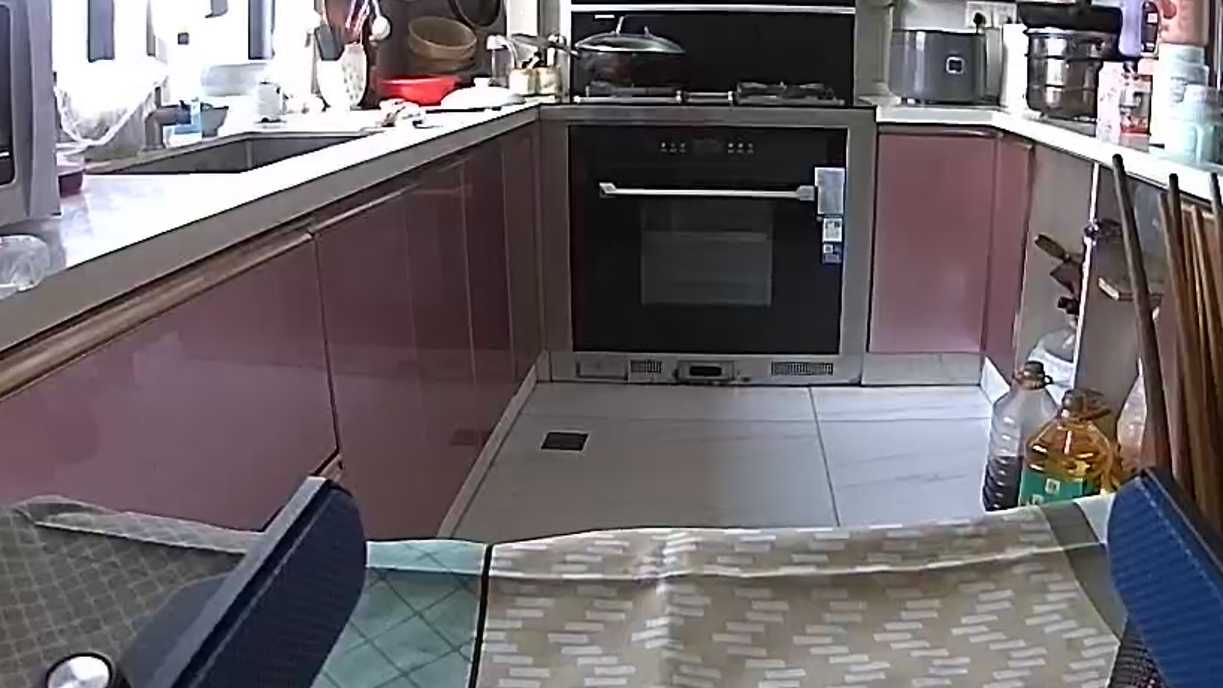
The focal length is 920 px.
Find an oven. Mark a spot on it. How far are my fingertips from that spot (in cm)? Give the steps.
Where the fingertips would meet: at (731, 459), depth ≈ 13.1 cm
Oven: at (707, 246), depth ≈ 247.1 cm
Ahead = object depth − fingertip depth = 247.1 − 13.1 = 234.0 cm
Right of the fingertips ≈ -6.7 cm
Down from the fingertips ≈ 3.8 cm
Straight-line distance = √(ahead² + right² + down²) = √(234.0² + (-6.7)² + 3.8²) = 234.1 cm
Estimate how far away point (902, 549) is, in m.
0.404
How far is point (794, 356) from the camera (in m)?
2.538
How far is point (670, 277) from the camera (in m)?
2.489
